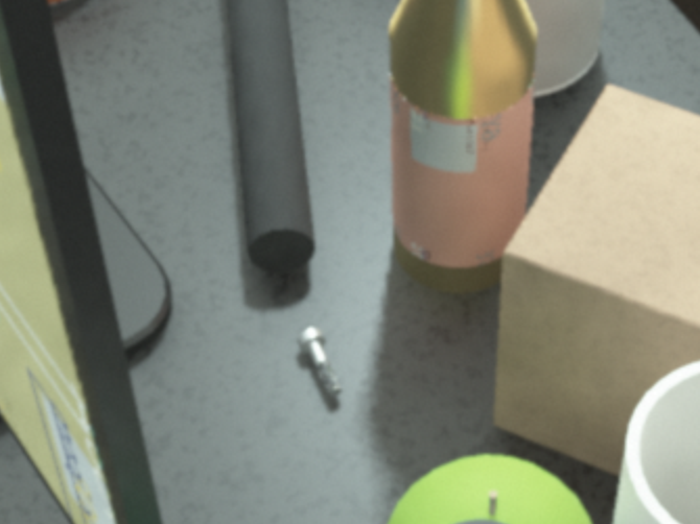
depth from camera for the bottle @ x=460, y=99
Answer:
It's roughly 56.6 cm from the lens.
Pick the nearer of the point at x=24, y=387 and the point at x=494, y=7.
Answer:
Pretty sure it's the point at x=24, y=387.
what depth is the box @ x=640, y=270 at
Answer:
That's 52.6 cm.
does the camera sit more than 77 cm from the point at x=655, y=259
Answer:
no
